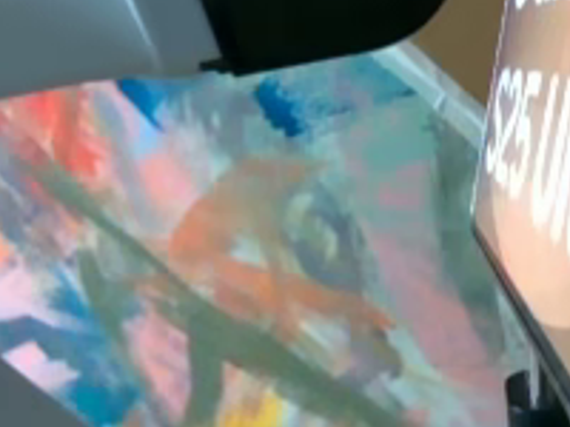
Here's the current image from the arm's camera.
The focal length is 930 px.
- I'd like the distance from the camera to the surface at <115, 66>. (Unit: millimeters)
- 244 millimetres
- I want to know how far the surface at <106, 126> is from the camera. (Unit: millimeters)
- 1077 millimetres
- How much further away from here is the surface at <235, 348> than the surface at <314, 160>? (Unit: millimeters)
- 220 millimetres
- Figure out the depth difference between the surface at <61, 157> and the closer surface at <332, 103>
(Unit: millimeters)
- 185 millimetres
